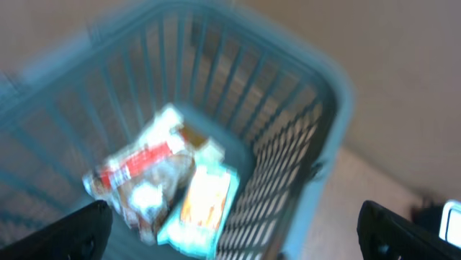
Query: Moving forward 260 millimetres along where it's aimed, does the hand stay short of the teal wipes packet? Answer yes or no.
Result: No
Query: Up or down, going by the wrist camera, to point the end effector at the teal wipes packet?
Result: Down
Query: Which side of the fingers is the teal wipes packet on, and how far over? Roughly is fine. Say it as you would aloud.
Result: Fifty-two millimetres left
